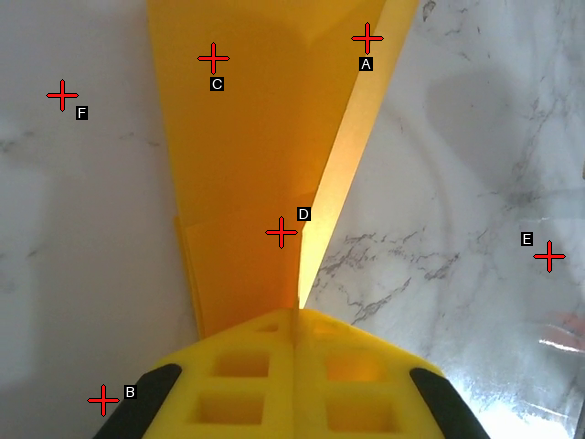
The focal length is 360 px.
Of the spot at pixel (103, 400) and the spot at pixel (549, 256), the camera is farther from the spot at pixel (549, 256).
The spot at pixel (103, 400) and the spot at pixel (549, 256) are 27 cm apart.
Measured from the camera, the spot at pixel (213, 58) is 8 cm away.
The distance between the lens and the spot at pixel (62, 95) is 7 cm.
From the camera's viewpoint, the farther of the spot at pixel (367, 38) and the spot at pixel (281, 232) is the spot at pixel (367, 38).
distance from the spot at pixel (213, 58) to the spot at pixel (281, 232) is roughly 4 cm
